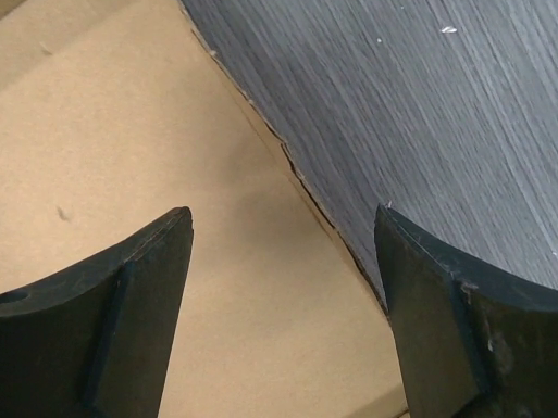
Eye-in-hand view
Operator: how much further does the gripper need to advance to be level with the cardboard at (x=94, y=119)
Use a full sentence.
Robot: In the gripper's forward direction, the gap from the tips to the cardboard at (x=94, y=119) measures 4.4 cm.
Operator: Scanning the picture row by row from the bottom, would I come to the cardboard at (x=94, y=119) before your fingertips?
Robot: No.
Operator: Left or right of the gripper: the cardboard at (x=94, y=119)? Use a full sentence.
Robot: To line up with the cardboard at (x=94, y=119), the gripper must shift left.
